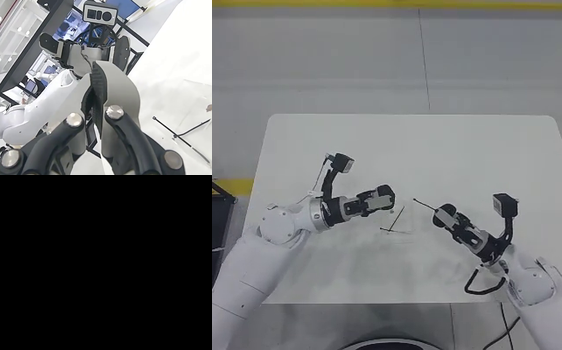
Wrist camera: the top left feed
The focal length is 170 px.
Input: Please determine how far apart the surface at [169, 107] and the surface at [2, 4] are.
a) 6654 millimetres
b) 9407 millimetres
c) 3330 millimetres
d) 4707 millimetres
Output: d
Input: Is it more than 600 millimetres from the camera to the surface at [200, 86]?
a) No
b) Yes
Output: a
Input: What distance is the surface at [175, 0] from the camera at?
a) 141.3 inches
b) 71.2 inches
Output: b
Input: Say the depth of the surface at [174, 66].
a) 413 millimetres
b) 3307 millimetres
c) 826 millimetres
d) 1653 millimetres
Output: a
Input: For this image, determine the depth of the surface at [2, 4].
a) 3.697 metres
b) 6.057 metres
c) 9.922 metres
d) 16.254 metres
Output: a
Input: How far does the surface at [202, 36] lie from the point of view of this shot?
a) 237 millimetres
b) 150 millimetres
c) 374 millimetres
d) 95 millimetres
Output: c
